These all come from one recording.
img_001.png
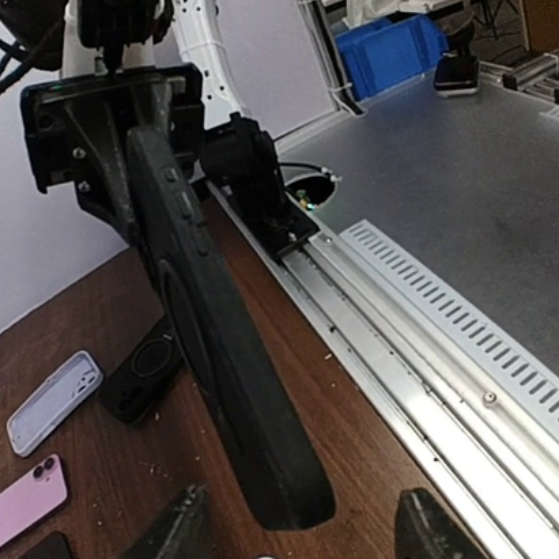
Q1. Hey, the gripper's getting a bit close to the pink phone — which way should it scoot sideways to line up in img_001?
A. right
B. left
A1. B

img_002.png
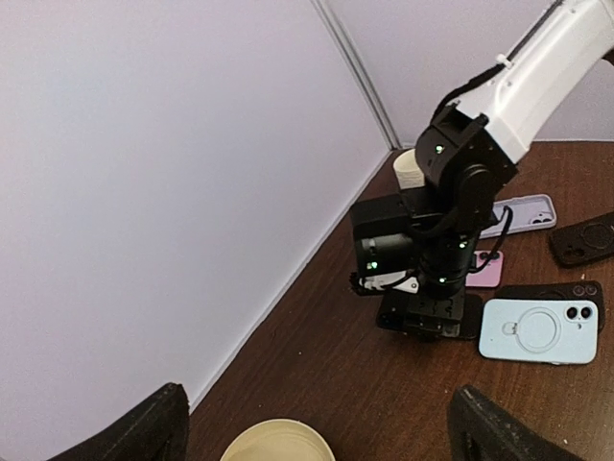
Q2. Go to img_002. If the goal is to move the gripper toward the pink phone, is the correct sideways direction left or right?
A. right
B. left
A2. A

